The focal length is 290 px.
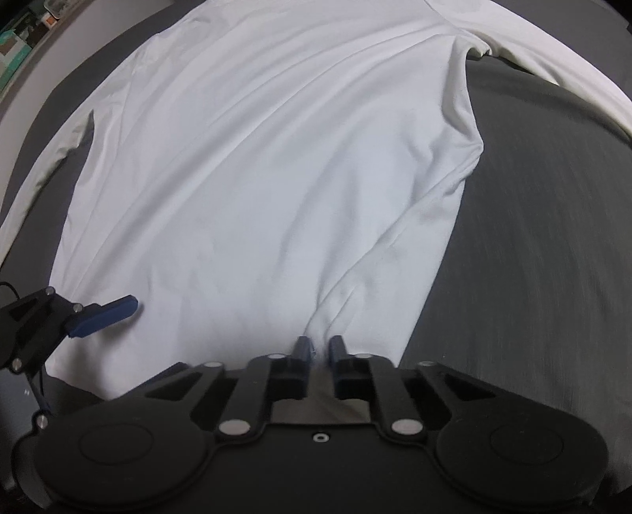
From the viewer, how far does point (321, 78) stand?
0.220m

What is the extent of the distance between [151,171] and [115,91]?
240 millimetres

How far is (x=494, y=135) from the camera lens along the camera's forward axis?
18.9 centimetres

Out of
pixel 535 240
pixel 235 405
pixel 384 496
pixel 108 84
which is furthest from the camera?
pixel 108 84

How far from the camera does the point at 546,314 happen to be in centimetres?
15.4

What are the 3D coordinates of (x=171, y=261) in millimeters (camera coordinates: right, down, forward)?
(-116, -9, 203)

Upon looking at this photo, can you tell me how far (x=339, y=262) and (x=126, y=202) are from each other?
0.698 feet

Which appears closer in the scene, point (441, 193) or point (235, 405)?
point (235, 405)

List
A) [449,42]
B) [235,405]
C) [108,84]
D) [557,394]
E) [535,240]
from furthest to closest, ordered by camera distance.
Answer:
[108,84]
[449,42]
[535,240]
[557,394]
[235,405]

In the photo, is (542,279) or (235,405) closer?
(235,405)

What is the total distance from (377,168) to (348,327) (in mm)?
110

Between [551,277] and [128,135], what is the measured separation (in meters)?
0.420

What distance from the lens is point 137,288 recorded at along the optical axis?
0.206 meters

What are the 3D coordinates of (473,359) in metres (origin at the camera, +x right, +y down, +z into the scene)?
(0.090, 0.051, 0.154)

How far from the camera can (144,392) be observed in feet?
0.212

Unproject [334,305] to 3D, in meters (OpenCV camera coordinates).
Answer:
(0.007, 0.018, 0.171)

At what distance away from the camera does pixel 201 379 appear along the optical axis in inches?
2.99

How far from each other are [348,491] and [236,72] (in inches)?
13.10

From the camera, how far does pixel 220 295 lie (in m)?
0.189

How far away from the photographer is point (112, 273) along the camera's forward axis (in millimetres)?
216

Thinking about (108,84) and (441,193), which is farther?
(108,84)

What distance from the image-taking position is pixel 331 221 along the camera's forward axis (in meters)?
0.189

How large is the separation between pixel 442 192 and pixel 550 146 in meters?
0.129
